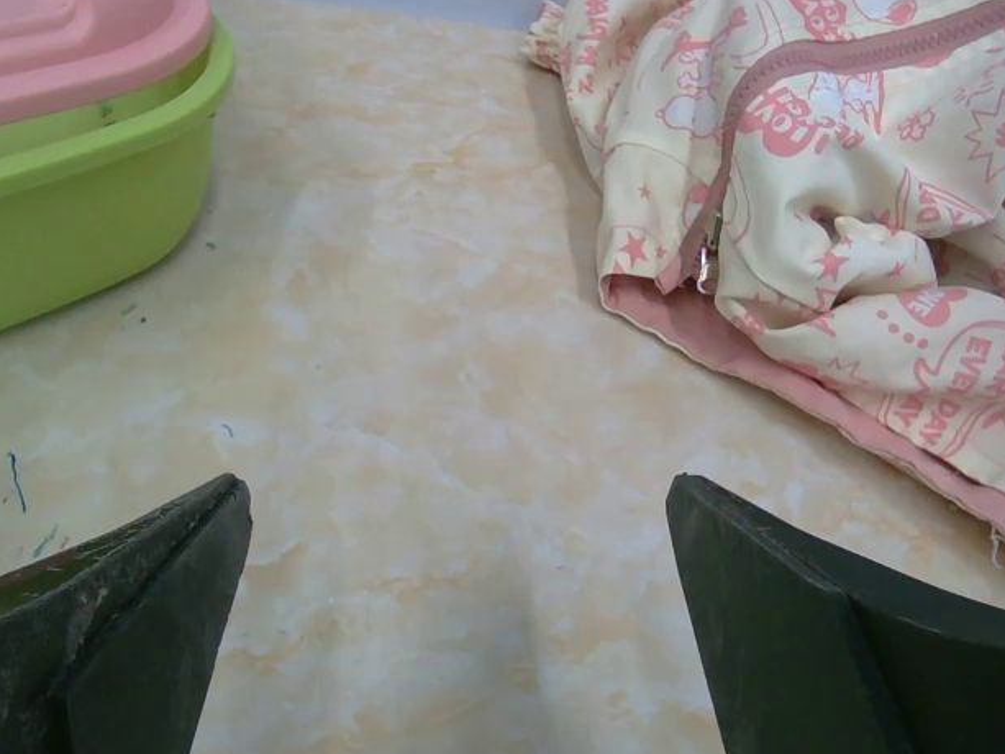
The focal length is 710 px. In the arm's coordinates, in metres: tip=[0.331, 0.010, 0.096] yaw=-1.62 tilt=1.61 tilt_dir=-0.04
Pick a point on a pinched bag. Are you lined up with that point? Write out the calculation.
Pinched bag: at (879, 158)
Where the gripper would land if lowered straight down: (427, 651)
Offset right in the picture: about 0.157 m
Offset up in the picture: about 0.163 m
Picture right, in the arm's axes = (cos(yaw), sin(yaw)) = (cos(-1.62), sin(-1.62)) = (-0.049, -0.999)
Picture up, in the arm's axes = (-sin(yaw), cos(yaw)) = (0.999, -0.049)
Move = offset right * picture right + offset up * picture up = 0.157 * (-0.049, -0.999) + 0.163 * (0.999, -0.049) = (0.155, -0.165) m
New position = tip + move = (0.331, 0.010) + (0.155, -0.165) = (0.486, -0.155) m
Length of the move = sqrt(0.155^2 + (-0.165)^2) = 0.226 m
Lined up (within 0.02 m)? 0.226 >= 0.02, so no
